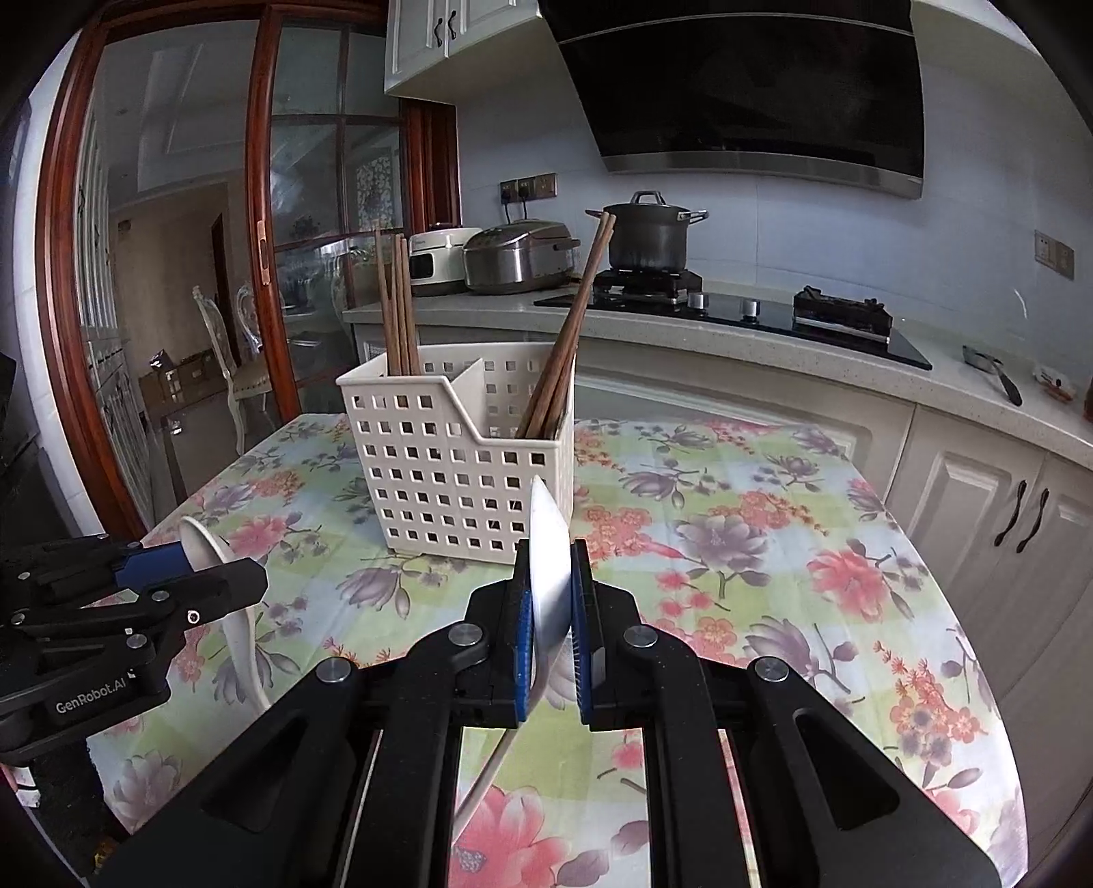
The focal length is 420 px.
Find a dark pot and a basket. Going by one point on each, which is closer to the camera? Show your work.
Dark pot: at (650, 232), depth ~ 81.1 cm
Basket: at (449, 485), depth ~ 27.2 cm
Compare the depths: 27.2 < 81.1
Answer: basket
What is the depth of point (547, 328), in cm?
79.1
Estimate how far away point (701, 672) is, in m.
0.068
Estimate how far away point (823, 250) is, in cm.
85.4
